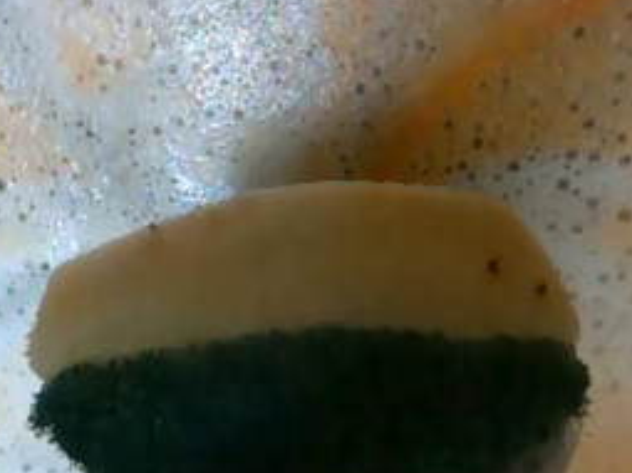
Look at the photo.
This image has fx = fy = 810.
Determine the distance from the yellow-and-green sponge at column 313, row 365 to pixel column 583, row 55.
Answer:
8.0 centimetres
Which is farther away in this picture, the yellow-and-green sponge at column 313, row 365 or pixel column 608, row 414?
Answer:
pixel column 608, row 414
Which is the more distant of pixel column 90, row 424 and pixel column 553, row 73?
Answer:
pixel column 553, row 73
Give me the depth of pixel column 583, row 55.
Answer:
13.1 centimetres
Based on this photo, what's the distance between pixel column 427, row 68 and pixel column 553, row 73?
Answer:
2.0 centimetres
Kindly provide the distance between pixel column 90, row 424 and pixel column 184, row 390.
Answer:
1.1 centimetres
